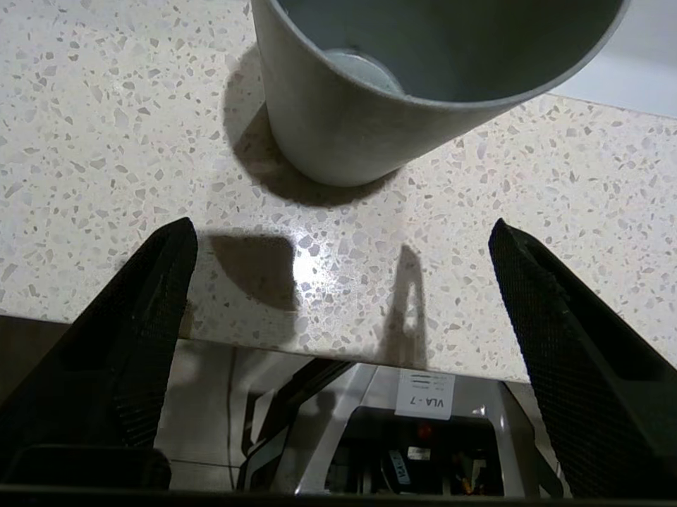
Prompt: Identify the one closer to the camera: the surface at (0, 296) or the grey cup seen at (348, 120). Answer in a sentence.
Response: In this photo, of the surface at (0, 296) and the grey cup seen at (348, 120), the one closer to the camera is the grey cup seen at (348, 120).

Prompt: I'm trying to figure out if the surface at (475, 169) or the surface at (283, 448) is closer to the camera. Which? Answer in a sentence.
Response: Checking the surface at (475, 169) against the surface at (283, 448), the one with less depth is the surface at (475, 169).

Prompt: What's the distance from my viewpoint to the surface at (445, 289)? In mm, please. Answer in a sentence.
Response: From where the picture was taken, the surface at (445, 289) is about 196mm away.

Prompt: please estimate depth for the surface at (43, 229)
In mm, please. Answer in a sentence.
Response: The surface at (43, 229) has a depth from the camera of 171mm.

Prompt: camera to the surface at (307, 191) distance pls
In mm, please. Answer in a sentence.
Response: The distance between the camera and the surface at (307, 191) comes out to 189mm.

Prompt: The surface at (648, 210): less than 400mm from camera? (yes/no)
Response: yes

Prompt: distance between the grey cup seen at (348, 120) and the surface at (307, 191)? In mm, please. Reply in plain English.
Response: Straight-line distance, the grey cup seen at (348, 120) to the surface at (307, 191): 90mm.

